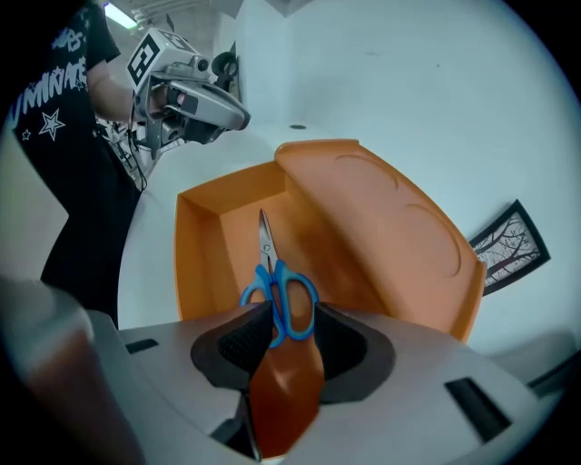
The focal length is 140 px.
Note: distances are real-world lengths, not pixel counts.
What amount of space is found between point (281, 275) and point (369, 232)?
93mm

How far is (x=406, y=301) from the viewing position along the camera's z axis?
0.252 ft

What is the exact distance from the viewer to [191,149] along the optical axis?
1.146 ft

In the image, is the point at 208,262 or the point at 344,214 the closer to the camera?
the point at 344,214

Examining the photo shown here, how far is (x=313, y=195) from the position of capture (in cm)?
13.1

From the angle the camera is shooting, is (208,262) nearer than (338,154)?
Yes

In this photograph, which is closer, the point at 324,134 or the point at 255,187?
the point at 255,187

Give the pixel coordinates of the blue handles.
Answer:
(278, 291)

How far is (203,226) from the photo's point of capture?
0.577 feet

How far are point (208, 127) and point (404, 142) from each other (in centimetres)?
41.7

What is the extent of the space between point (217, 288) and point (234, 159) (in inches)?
11.79

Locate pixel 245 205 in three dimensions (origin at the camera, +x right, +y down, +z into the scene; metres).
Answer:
(-0.069, -0.042, 0.198)

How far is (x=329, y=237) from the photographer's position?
0.561ft

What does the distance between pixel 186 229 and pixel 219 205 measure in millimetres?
59

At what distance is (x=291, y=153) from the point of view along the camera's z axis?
0.164m

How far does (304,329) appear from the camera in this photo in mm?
116

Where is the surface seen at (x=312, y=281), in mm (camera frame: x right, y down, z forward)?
(24, 53, 145)

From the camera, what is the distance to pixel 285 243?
0.559 ft
